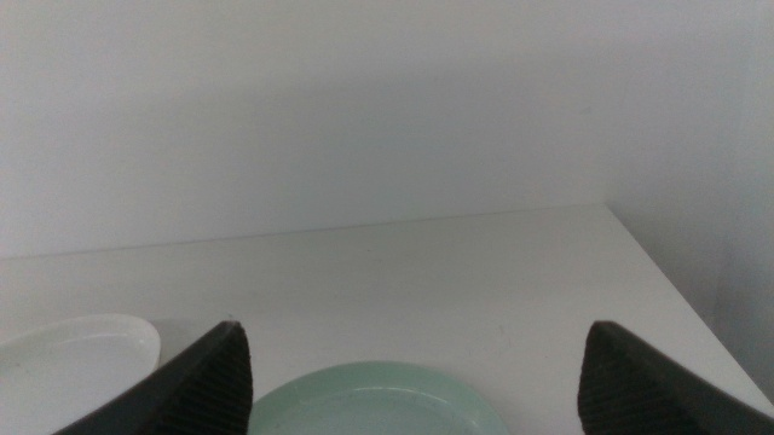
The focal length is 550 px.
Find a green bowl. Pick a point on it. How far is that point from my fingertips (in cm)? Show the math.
Where the fingertips would meet: pixel (412, 367), depth: about 11.9 cm
Green bowl: pixel (380, 398), depth: about 38.3 cm
Ahead = object depth - fingertip depth = 38.3 - 11.9 = 26.4 cm
Right of the fingertips: about -0.6 cm
Down from the fingertips: about 9.2 cm
Distance = sqrt(ahead^2 + right^2 + down^2) = sqrt(26.4^2 + (-0.6)^2 + 9.2^2) = 28.0 cm
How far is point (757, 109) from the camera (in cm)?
57.6
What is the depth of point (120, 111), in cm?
61.7
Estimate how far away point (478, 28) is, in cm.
57.2
